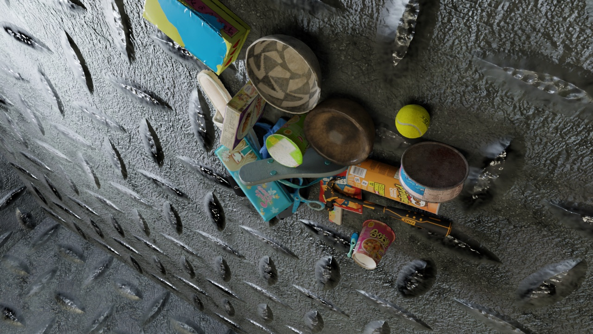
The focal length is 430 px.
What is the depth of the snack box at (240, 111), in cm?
100.1
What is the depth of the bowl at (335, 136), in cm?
94.2
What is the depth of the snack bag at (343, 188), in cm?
111.5
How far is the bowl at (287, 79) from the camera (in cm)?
89.0
